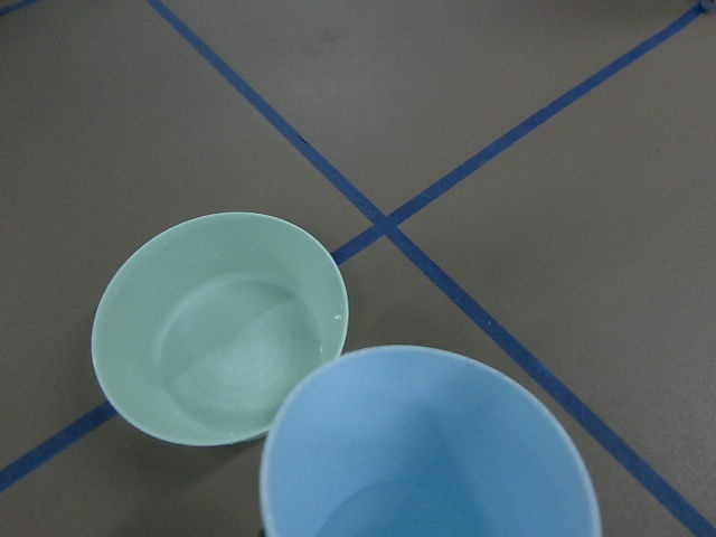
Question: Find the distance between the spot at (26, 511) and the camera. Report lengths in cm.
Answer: 23.4 cm

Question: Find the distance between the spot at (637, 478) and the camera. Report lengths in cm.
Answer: 24.1 cm

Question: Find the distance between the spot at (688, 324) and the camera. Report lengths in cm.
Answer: 27.9 cm

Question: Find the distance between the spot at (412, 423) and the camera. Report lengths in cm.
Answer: 15.3 cm

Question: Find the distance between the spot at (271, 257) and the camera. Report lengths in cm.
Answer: 27.9 cm

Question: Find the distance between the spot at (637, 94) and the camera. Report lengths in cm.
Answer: 36.2 cm

